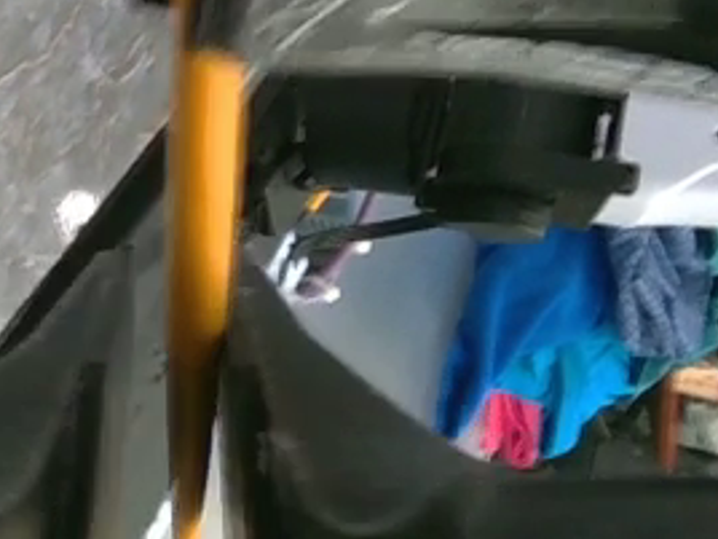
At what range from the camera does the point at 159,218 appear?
40.0cm

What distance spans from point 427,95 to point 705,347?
0.574 metres

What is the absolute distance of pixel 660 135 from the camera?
0.425 m

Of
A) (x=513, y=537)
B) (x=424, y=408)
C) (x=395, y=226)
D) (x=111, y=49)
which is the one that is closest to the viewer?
(x=513, y=537)

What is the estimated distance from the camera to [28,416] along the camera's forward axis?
0.087 m

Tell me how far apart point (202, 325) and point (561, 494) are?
0.245 ft

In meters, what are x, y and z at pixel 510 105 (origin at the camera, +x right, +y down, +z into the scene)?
(0.060, -0.066, 0.431)

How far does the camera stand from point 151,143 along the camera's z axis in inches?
15.42

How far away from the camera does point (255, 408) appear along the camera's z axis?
9.3cm

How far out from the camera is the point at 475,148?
43.0 cm

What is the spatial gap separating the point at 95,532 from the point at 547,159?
35.9 centimetres

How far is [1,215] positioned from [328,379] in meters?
0.242

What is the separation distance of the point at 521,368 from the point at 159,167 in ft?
1.930

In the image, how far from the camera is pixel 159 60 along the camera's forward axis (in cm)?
38.9

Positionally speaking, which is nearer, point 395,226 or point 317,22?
point 317,22

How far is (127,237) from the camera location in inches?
15.26

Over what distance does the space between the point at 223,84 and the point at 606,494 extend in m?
0.056

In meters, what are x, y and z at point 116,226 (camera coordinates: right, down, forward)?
(-0.089, -0.016, 0.380)

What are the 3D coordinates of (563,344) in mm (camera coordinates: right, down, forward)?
(158, 56, 879)

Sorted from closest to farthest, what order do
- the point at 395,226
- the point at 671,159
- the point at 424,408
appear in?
the point at 671,159, the point at 395,226, the point at 424,408

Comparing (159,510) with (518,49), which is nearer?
(518,49)

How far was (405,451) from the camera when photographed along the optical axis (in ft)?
0.274

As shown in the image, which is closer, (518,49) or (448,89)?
(518,49)
